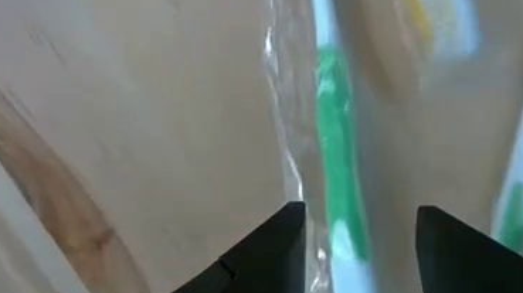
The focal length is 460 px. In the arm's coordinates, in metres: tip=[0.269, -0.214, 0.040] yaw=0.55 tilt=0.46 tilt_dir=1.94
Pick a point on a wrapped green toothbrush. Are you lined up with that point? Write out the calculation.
Wrapped green toothbrush: pixel (342, 200)
Going straight down, the gripper lands at: (348, 226)
Offset right in the image ≈ -0.001 m
Offset up in the image ≈ 0.008 m
Image right, in the arm's axes = (cos(yaw), sin(yaw)) = (cos(0.55), sin(0.55)) = (0.853, 0.523)
Image up, in the arm's axes = (-sin(yaw), cos(yaw)) = (-0.523, 0.853)
Move = offset right × image right + offset up × image up = -0.001 × (0.853, 0.523) + 0.008 × (-0.523, 0.853) = (-0.005, 0.006) m
Goal = tip + move = (0.269, -0.214) + (-0.005, 0.006) = (0.264, -0.208) m
Length of the move = √((-0.005)² + 0.006²) = 0.008 m
Lined up (within 0.02 m)? 0.008 < 0.02, so yes
